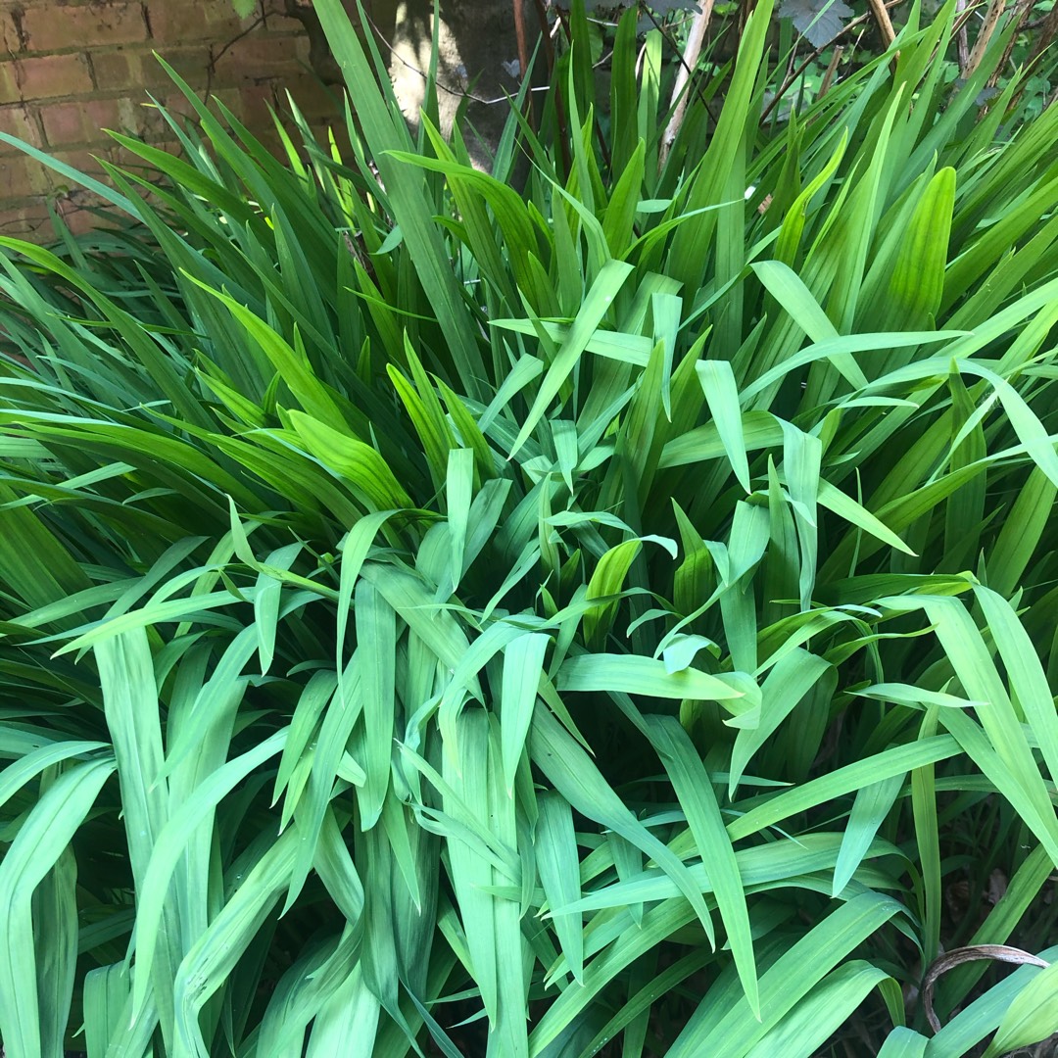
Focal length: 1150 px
[request] How far is the red brick seen at 257,61 from where the picture was taken (metres)?
[reply] 2.71 m
[request] Work out how far the surface at 627,492 is from the camera's viewpoint. (in metres)
[reply] 1.35 m
[request] depth of the surface at 194,88
(in metres)
[reply] 2.65 m
[request] When you look at this photo, can you tell me which of the two, the surface at 416,59 or the surface at 649,443, is positioned farther away from the camera that took it?
[reply] the surface at 416,59
[request] Quick check: how far is the red brick seen at 257,61 from the surface at 194,88 (metres)?
[reply] 0.17 m
